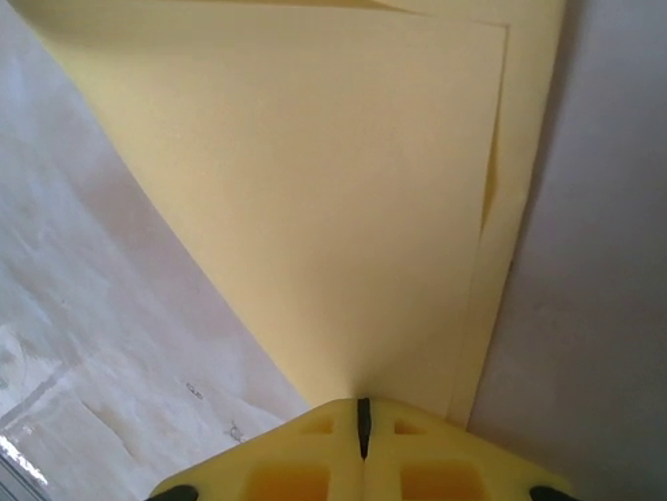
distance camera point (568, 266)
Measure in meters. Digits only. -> 0.064
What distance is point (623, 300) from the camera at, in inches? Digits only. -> 2.4
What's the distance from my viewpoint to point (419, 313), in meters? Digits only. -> 0.078
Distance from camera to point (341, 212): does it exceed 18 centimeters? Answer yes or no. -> No
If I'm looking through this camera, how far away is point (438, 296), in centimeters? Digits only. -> 7.5
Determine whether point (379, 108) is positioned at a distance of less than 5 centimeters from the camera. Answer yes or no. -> No
